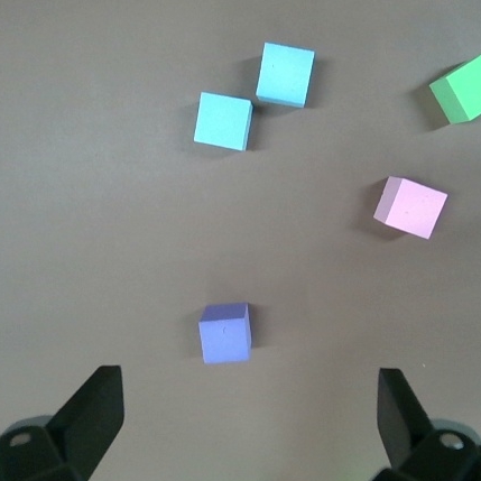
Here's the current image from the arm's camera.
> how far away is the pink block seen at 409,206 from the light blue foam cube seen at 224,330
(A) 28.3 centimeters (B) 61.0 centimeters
A
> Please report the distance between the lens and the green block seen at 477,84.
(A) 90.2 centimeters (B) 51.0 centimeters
B
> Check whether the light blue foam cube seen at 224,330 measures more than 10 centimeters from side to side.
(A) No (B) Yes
A
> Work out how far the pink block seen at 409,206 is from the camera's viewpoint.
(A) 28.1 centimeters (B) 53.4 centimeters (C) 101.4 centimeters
B
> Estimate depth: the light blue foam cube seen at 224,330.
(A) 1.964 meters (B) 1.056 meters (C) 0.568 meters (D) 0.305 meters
C
